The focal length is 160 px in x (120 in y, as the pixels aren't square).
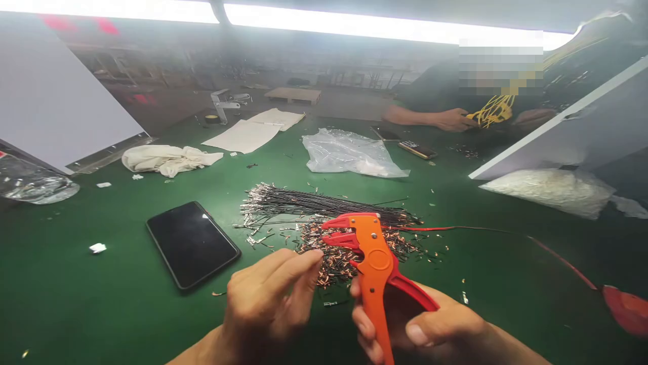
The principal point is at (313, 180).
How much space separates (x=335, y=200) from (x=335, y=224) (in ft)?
0.524

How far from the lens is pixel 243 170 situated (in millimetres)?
407

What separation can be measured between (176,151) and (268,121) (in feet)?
1.279

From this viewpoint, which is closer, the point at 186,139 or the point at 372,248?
the point at 372,248

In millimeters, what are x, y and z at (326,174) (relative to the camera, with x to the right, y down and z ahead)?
(34, -22, 415)

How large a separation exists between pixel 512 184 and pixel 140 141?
1003 millimetres

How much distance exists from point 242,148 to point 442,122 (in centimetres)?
74.0

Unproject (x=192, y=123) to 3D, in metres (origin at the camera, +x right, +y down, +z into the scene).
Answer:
(-0.481, -0.307, 0.637)

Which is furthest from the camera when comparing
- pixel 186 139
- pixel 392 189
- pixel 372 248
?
pixel 186 139

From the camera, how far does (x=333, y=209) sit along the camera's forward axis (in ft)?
1.035

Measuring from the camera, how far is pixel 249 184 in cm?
36.7

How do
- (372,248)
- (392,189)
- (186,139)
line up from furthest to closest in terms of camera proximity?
(186,139), (392,189), (372,248)

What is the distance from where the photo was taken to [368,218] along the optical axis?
18.3 centimetres

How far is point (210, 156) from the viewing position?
424 millimetres

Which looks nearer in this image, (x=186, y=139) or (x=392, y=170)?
(x=392, y=170)

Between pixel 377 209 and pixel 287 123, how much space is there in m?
0.559

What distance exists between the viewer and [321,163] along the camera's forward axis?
0.408 m

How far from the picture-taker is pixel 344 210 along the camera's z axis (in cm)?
31.6

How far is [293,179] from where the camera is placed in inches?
15.43

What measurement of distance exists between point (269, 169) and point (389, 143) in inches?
18.42

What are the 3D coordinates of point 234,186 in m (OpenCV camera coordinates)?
(-0.175, 0.017, 0.356)

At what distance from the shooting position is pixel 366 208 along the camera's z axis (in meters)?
0.323
